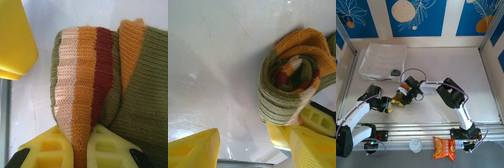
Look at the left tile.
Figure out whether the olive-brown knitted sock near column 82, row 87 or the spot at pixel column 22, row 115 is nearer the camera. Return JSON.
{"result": "olive-brown knitted sock near column 82, row 87"}
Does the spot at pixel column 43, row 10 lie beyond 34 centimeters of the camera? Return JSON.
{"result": false}
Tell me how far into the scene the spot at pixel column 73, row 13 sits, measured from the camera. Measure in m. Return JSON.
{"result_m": 0.140}
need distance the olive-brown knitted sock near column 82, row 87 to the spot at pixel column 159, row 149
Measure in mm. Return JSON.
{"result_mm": 53}
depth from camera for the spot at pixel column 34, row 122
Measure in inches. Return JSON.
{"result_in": 5.8}
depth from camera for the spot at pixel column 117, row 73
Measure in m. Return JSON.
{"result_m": 0.081}
